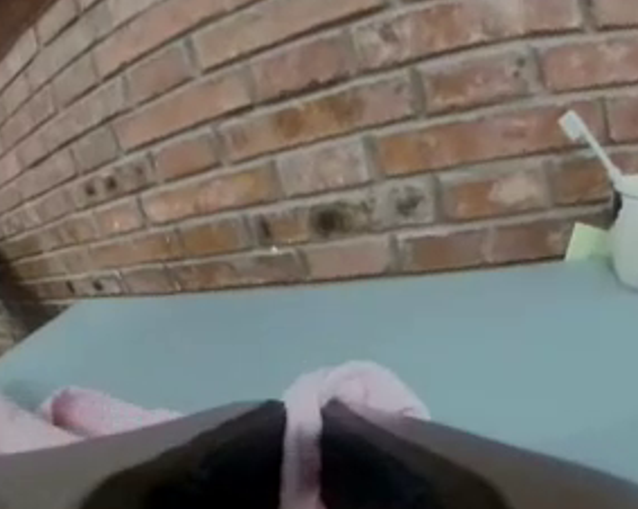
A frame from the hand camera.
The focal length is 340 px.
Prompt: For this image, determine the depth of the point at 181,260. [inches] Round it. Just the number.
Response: 20

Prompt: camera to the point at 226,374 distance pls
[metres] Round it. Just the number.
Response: 0.32

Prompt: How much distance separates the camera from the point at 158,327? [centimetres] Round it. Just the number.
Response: 45

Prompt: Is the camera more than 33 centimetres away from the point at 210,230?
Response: Yes

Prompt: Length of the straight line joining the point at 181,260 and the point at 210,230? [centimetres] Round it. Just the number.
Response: 9

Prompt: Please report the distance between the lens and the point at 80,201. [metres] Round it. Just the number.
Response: 0.53

